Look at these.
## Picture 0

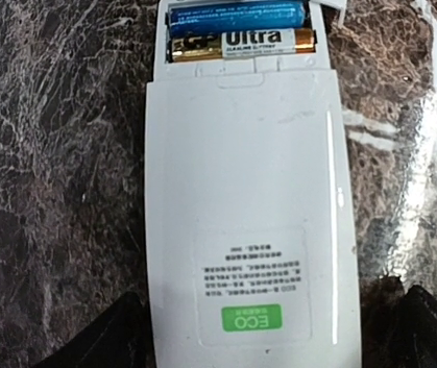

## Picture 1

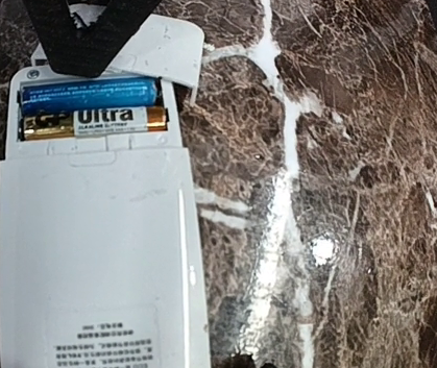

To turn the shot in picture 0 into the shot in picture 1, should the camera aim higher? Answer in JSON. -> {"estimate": "yes"}
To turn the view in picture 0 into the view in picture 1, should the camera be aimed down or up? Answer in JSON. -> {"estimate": "up"}
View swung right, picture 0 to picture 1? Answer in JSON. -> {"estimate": "yes"}
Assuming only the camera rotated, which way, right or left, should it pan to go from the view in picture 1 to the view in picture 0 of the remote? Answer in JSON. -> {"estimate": "left"}
